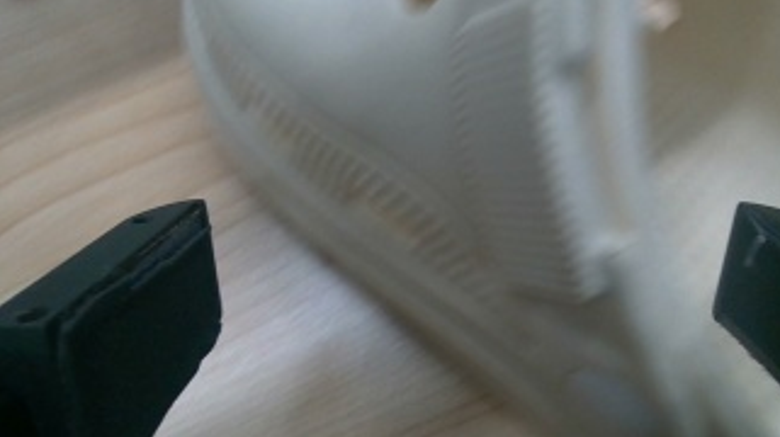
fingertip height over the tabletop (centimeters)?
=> 4.2
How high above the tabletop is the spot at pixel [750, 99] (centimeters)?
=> 0.0
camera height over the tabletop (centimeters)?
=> 14.0
